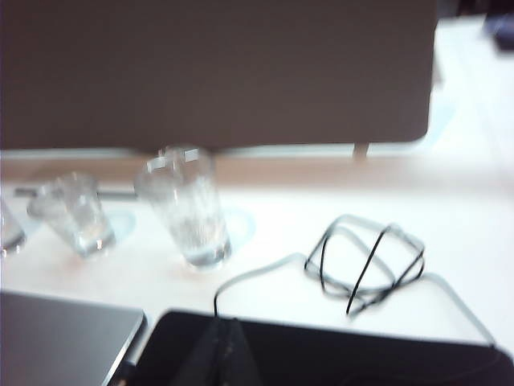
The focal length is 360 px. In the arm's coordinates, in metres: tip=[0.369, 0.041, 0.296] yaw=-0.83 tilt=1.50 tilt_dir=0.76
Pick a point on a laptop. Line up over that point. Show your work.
Laptop: pixel (58, 342)
Where the gripper would land: below the image
Gap right in the image ~ -0.277 m
Gap up in the image ~ 0.179 m
Image right, in the arm's axes = (cos(yaw), sin(yaw)) = (cos(-0.83), sin(-0.83)) = (0.675, -0.738)
Image up, in the arm's axes = (-sin(yaw), cos(yaw)) = (0.738, 0.675)
Move = gap right * image right + gap up * image up = -0.277 * (0.675, -0.738) + 0.179 * (0.738, 0.675) = (-0.055, 0.325) m
New position = tip + move = (0.369, 0.041) + (-0.055, 0.325) = (0.314, 0.366) m
Length of the move = sqrt((-0.055)**2 + 0.325**2) = 0.330 m
Lined up already (within 0.02 m)? 0.330 >= 0.02, so no
